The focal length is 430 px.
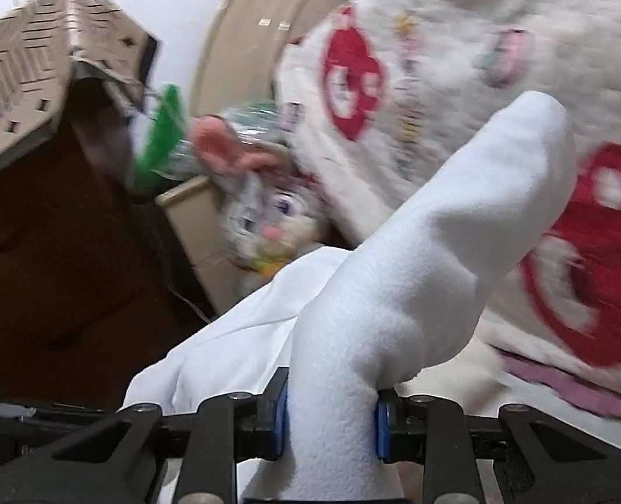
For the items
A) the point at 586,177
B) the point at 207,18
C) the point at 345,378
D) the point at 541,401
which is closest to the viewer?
the point at 345,378

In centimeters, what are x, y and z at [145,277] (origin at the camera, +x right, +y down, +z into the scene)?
(-25.5, 3.7, 64.0)

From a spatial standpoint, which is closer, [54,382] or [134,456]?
[134,456]

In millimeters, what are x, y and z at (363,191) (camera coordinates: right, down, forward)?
(92, -107, 751)

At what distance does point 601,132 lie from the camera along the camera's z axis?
301 mm

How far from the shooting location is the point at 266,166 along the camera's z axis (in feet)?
2.50

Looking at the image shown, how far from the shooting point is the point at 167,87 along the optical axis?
804 mm

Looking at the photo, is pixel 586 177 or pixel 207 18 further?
pixel 207 18

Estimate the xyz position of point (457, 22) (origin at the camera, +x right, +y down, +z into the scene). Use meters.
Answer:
(0.166, -0.269, 0.434)

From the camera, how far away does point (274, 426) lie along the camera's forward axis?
94mm

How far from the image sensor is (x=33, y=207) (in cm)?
54.7

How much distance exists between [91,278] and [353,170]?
0.48 metres

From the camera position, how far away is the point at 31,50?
0.45m

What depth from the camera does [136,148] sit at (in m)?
0.80

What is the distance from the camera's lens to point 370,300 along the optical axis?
11.9 cm

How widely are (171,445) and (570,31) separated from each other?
0.40 meters

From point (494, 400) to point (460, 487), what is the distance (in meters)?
0.50

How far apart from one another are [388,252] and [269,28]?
3.836 ft

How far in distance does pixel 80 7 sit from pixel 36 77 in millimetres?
105

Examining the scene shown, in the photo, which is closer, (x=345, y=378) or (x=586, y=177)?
(x=345, y=378)

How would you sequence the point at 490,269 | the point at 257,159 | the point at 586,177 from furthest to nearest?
the point at 257,159 > the point at 586,177 > the point at 490,269

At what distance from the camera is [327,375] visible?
108 millimetres

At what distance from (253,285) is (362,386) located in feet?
2.11
